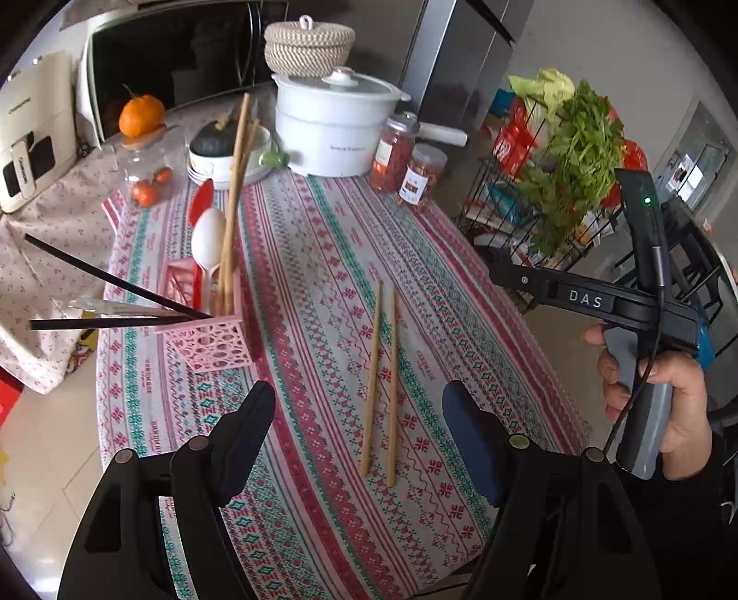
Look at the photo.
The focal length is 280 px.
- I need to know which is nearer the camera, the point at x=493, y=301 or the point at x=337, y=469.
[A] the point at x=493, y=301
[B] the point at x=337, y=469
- B
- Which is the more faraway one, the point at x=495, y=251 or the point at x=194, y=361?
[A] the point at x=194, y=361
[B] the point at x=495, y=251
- B
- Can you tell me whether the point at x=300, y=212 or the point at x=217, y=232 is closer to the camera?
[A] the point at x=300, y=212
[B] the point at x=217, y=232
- B
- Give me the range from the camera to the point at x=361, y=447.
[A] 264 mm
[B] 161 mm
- A
